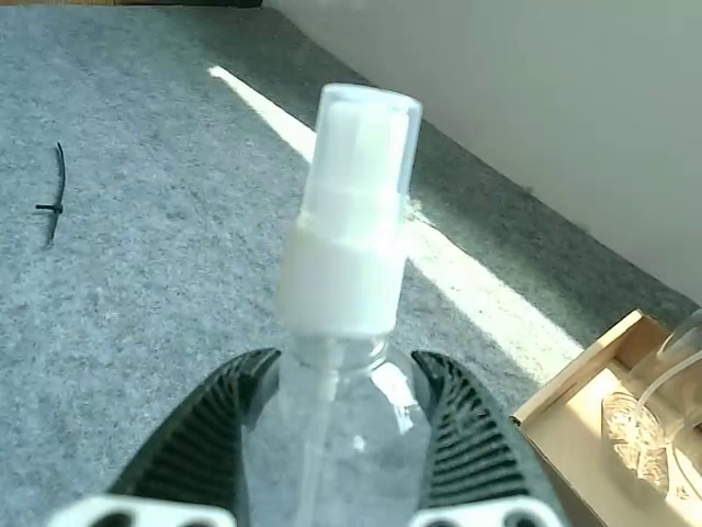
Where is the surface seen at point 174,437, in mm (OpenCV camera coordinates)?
(-32, 29, 84)

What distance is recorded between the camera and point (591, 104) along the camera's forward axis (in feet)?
1.39

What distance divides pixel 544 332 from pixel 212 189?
0.26 metres

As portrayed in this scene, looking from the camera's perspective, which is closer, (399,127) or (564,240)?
(399,127)

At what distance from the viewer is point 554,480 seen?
21.8cm

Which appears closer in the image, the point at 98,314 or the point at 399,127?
the point at 399,127

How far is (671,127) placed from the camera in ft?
1.27

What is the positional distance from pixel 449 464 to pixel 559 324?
298 mm

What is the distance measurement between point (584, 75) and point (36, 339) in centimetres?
43.7

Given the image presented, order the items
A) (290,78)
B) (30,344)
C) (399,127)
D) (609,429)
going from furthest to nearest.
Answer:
1. (290,78)
2. (609,429)
3. (30,344)
4. (399,127)

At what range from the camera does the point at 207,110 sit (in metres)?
0.45

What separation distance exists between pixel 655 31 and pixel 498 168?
0.18 m

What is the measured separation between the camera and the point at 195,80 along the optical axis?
1.599 ft

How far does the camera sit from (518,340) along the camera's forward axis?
333mm

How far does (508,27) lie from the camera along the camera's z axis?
0.45m

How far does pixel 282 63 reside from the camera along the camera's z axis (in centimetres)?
56.8

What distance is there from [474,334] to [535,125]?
241mm

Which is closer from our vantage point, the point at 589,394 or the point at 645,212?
the point at 589,394

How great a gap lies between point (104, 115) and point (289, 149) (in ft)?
0.49

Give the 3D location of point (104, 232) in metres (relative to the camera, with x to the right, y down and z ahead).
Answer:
(-0.162, -0.020, 0.311)

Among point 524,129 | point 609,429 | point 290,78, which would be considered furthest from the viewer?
point 290,78

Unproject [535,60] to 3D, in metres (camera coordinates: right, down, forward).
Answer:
(0.155, -0.183, 0.446)

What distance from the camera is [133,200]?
13.35 inches
